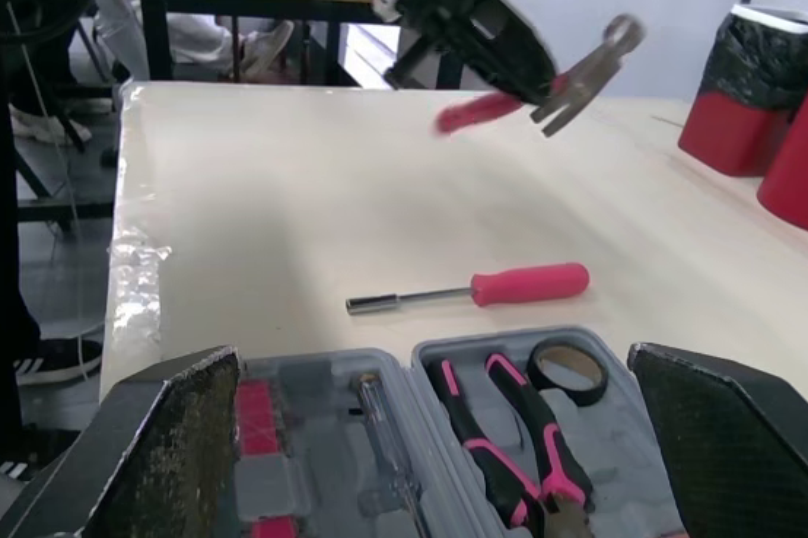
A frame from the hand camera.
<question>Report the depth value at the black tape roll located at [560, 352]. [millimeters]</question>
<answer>About 317 mm from the camera.</answer>
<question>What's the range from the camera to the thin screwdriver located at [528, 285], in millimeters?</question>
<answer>I'd say 368 mm.</answer>
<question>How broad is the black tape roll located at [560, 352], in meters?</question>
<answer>Best guess: 0.041 m.</answer>
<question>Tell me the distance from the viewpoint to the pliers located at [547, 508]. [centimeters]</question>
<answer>Maybe 24.0 cm.</answer>
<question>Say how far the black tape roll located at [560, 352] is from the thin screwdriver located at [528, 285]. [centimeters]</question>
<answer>Estimated: 6.5 cm.</answer>
